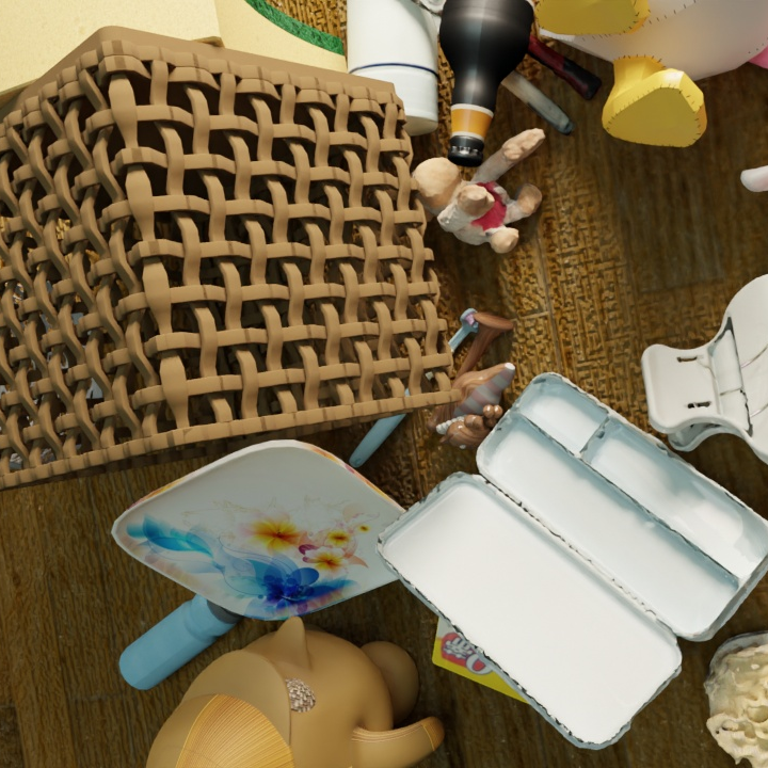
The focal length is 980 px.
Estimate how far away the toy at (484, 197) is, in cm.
69.0
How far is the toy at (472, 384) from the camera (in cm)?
70.3
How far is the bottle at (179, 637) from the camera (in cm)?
79.9
